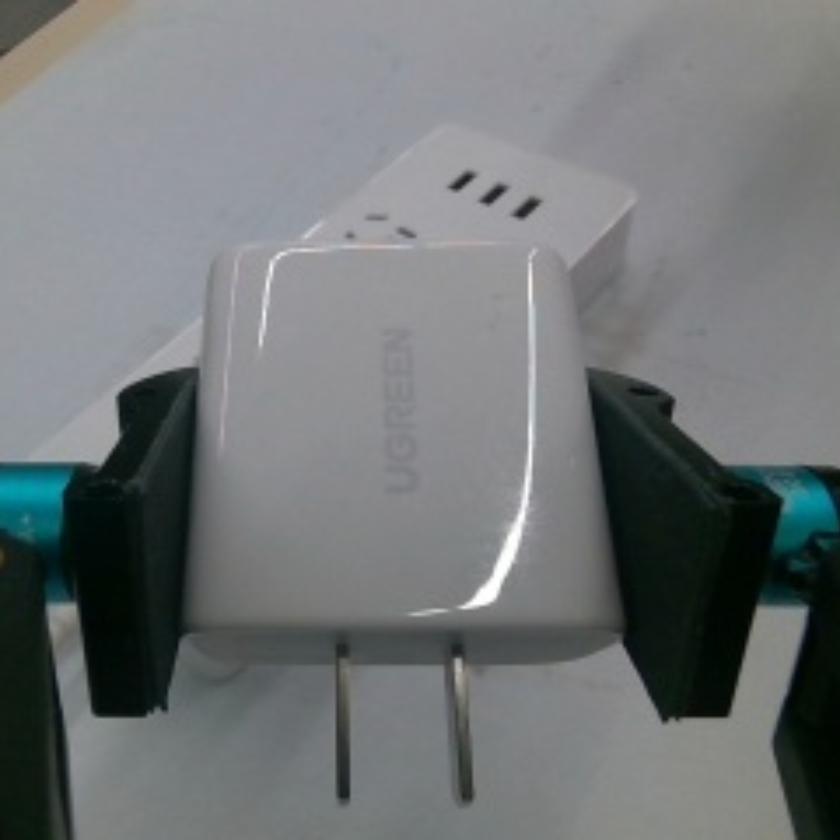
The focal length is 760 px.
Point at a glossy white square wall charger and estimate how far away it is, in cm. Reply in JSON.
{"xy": [397, 516], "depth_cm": 9.1}
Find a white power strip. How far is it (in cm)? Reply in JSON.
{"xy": [474, 190], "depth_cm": 27.7}
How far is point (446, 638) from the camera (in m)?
0.088
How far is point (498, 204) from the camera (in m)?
0.271
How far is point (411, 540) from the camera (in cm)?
9.0
